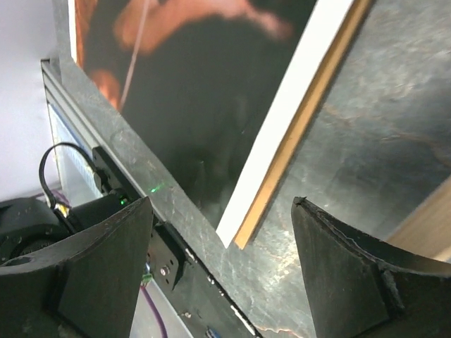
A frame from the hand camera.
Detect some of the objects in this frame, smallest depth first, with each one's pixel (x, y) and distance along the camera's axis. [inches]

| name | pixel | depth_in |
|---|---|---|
| wooden board | [330, 63] | 5.3 |
| framed picture | [216, 89] | 7.6 |

